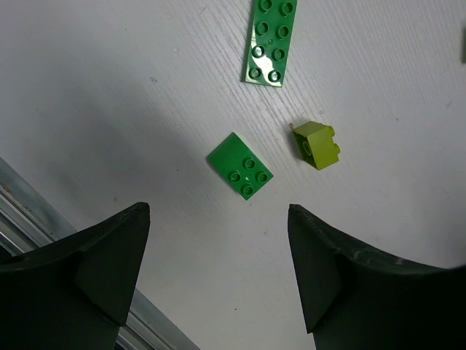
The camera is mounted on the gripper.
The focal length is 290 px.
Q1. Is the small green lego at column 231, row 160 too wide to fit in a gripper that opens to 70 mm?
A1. no

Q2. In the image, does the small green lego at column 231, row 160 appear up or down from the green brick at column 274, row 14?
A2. down

